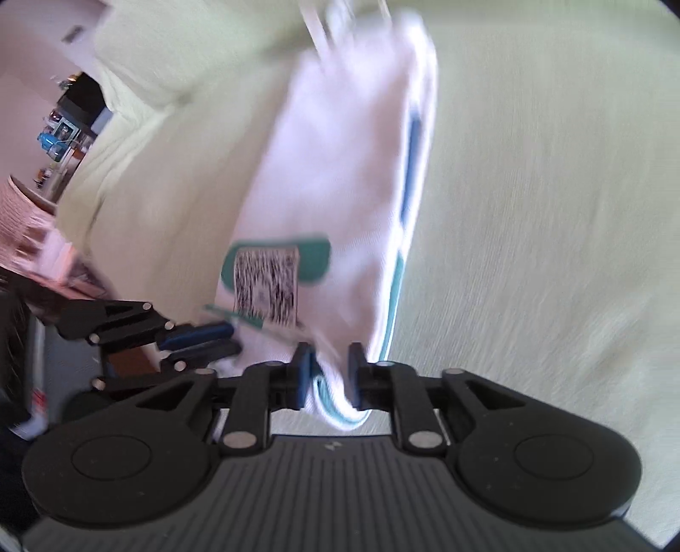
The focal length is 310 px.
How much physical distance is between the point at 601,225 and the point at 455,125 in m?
0.142

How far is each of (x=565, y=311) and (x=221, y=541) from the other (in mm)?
178

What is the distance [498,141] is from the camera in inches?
7.93

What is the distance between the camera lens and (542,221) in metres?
0.164

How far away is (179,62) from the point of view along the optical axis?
591 mm

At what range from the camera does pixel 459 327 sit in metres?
0.168

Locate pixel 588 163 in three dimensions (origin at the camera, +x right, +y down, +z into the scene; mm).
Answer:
(175, -77, 155)

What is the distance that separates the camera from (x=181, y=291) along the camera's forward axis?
34.6 cm

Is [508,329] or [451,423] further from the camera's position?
[508,329]

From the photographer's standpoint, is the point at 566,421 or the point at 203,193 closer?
the point at 566,421

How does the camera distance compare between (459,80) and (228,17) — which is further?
(228,17)

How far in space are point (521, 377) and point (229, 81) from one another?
76.4 cm

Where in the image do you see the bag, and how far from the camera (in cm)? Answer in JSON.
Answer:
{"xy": [340, 191], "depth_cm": 23.9}

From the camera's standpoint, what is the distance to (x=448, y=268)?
0.612 ft

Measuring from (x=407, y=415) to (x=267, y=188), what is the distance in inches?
10.44

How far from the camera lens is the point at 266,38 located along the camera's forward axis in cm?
46.6

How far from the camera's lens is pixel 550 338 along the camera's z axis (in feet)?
0.451

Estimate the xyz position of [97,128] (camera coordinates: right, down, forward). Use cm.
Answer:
(-181.4, -114.8, 178.6)
